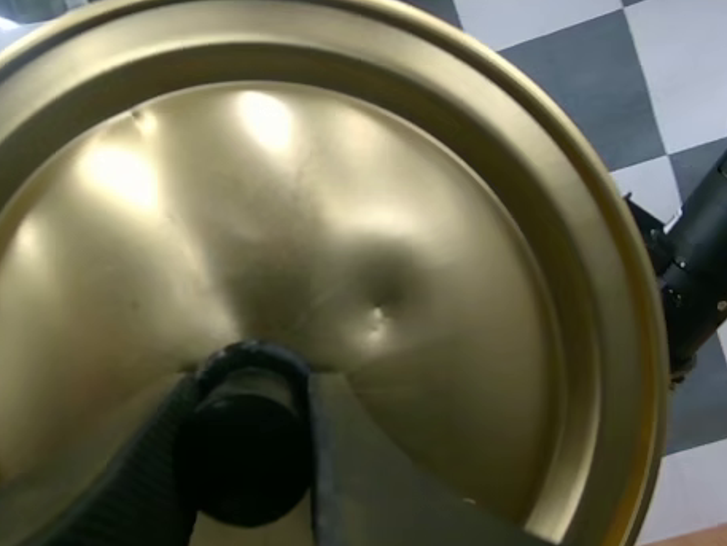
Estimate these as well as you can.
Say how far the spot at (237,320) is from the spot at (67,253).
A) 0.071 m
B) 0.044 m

B

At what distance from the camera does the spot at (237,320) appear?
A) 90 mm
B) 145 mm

B

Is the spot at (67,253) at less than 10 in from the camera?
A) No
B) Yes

B

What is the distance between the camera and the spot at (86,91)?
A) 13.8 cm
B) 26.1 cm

A

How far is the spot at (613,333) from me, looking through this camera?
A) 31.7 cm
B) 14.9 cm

B

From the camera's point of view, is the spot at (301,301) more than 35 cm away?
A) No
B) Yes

A

